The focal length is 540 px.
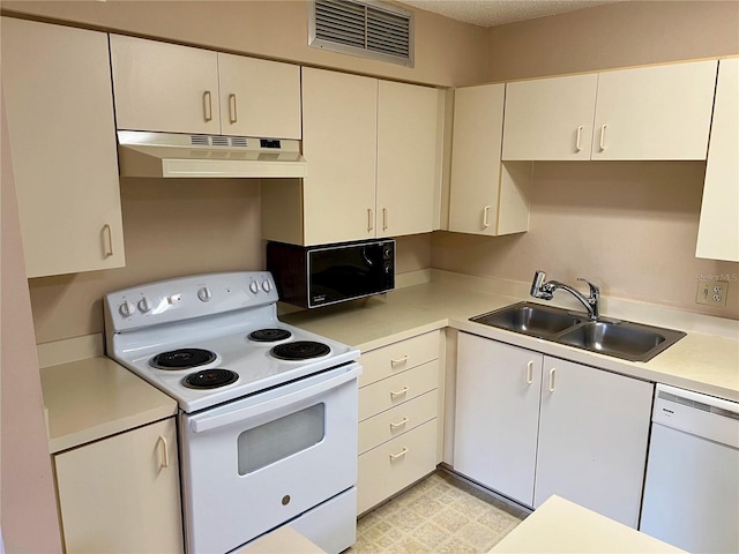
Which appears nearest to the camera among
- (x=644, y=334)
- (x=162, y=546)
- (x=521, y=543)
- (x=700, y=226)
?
(x=521, y=543)

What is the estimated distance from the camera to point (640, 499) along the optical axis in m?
2.08

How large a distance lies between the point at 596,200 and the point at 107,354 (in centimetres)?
230

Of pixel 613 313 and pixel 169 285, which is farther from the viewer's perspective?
pixel 613 313

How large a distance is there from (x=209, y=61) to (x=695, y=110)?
1.81 metres

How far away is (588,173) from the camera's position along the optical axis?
268 centimetres

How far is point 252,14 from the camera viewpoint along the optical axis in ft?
6.42

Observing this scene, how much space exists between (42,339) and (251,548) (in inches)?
48.5

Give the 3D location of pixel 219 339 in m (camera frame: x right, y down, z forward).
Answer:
(-0.63, 0.26, 2.27)

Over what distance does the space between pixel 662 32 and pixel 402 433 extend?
84.4 inches

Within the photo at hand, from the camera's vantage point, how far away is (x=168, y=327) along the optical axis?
2150mm

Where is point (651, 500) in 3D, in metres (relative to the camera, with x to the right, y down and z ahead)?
(1.06, 0.84, 2.04)

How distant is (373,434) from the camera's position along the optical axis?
7.82 feet

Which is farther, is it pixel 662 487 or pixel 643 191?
pixel 643 191

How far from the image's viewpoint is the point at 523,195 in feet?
9.45

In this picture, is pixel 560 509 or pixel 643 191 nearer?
pixel 560 509

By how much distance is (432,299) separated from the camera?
298 cm

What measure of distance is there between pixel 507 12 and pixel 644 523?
2372 millimetres

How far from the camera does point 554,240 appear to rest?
285cm

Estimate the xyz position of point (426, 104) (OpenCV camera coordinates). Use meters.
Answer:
(0.29, -0.87, 2.73)

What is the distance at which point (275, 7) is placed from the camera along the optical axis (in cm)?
201

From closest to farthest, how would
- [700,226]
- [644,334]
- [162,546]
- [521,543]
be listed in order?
1. [521,543]
2. [162,546]
3. [700,226]
4. [644,334]

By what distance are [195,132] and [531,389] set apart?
67.7 inches
